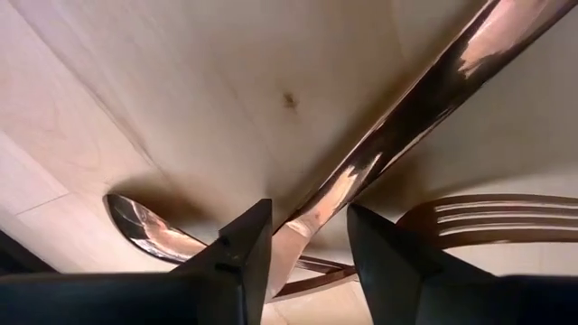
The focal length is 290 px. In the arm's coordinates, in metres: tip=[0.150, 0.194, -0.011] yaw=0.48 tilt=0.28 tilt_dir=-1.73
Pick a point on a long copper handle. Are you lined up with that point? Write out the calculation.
Long copper handle: pixel (379, 143)
Where the gripper would land: (318, 216)
Error right in the picture ≈ 0.017 m
Error up in the picture ≈ 0.035 m
Picture right, in the arm's axes = (cos(yaw), sin(yaw)) = (cos(0.48), sin(0.48)) = (0.887, 0.462)
Picture up, in the arm's axes = (-sin(yaw), cos(yaw)) = (-0.462, 0.887)
Move = error right * picture right + error up * picture up = 0.017 * (0.887, 0.462) + 0.035 * (-0.462, 0.887) = (-0.001, 0.039) m
Goal = tip + move = (0.150, 0.194) + (-0.001, 0.039) = (0.149, 0.233) m
Distance to move = sqrt((-0.001)^2 + 0.039^2) = 0.039 m
Lined up (within 0.02 m)? 0.039 >= 0.02, so no
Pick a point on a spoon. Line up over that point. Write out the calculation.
Spoon: pixel (135, 224)
Where the gripper would land: (318, 216)
Error right in the picture ≈ -0.075 m
Error up in the picture ≈ -0.010 m
Picture right, in the arm's axes = (cos(yaw), sin(yaw)) = (cos(0.48), sin(0.48)) = (0.887, 0.462)
Picture up, in the arm's axes = (-sin(yaw), cos(yaw)) = (-0.462, 0.887)
Move = error right * picture right + error up * picture up = -0.075 * (0.887, 0.462) + (-0.010) * (-0.462, 0.887) = (-0.062, -0.044) m
Goal = tip + move = (0.150, 0.194) + (-0.062, -0.044) = (0.088, 0.150) m
Distance to move = sqrt((-0.062)^2 + (-0.044)^2) = 0.076 m
Lined up before moving (within 0.02 m)? 0.076 >= 0.02, so no
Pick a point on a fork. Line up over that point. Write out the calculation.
Fork: pixel (489, 219)
Where the gripper would land: (318, 216)
Error right in the picture ≈ 0.055 m
Error up in the picture ≈ 0.011 m
Picture right, in the arm's axes = (cos(yaw), sin(yaw)) = (cos(0.48), sin(0.48)) = (0.887, 0.462)
Picture up, in the arm's axes = (-sin(yaw), cos(yaw)) = (-0.462, 0.887)
Move = error right * picture right + error up * picture up = 0.055 * (0.887, 0.462) + 0.011 * (-0.462, 0.887) = (0.044, 0.035) m
Goal = tip + move = (0.150, 0.194) + (0.044, 0.035) = (0.194, 0.229) m
Distance to move = sqrt(0.044^2 + 0.035^2) = 0.056 m
Lined up before moving (within 0.02 m)? 0.056 >= 0.02, so no
